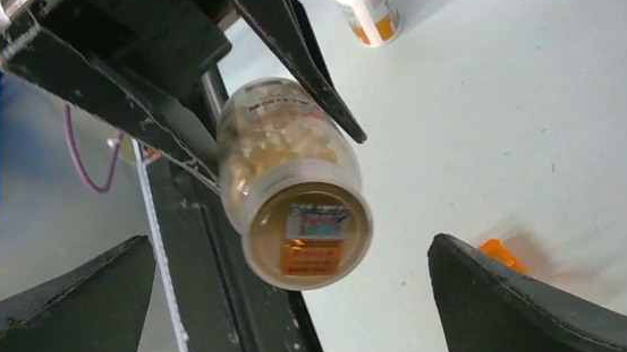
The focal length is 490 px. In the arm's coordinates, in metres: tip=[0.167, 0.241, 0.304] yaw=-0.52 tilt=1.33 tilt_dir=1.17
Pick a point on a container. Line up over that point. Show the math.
Container: at (290, 179)
Going straight down, the gripper lands at: (291, 242)
Offset right in the image ≈ 0.008 m
Offset up in the image ≈ 0.013 m
Image right, in the arm's axes = (cos(yaw), sin(yaw)) = (cos(-0.52), sin(-0.52)) = (0.868, -0.497)
Image up, in the arm's axes = (-sin(yaw), cos(yaw)) = (0.497, 0.868)
Move = offset right × image right + offset up × image up = 0.008 × (0.868, -0.497) + 0.013 × (0.497, 0.868) = (0.013, 0.007) m
Target = tip + move = (0.167, 0.241) + (0.013, 0.007) = (0.180, 0.248) m
Length of the move = √(0.013² + 0.007²) = 0.015 m
Lined up before moving (within 0.02 m)? 0.015 < 0.02, so yes
